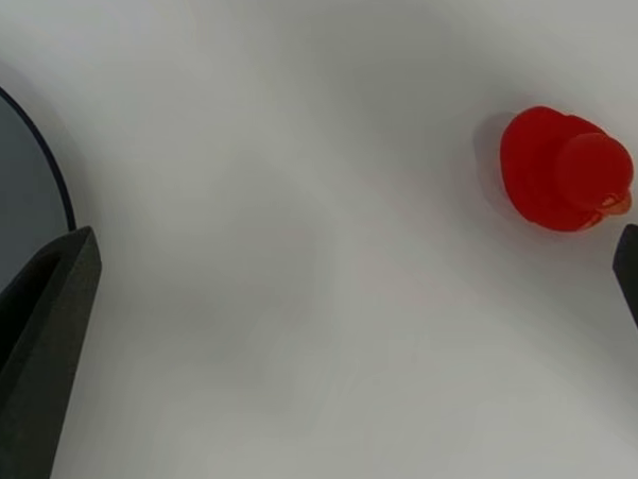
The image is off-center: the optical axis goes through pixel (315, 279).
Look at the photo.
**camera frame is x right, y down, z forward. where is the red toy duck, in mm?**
[91, -40, 246]

